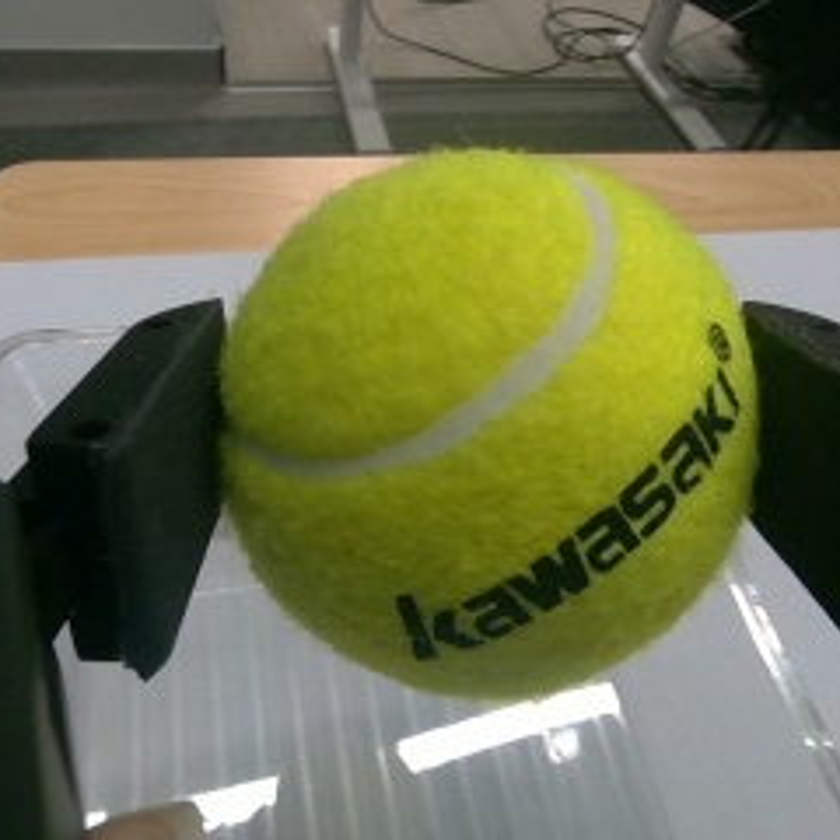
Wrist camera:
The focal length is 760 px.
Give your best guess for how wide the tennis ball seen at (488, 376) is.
6.6 centimeters wide.
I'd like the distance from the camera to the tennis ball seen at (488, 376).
Maybe 8.0 centimeters.
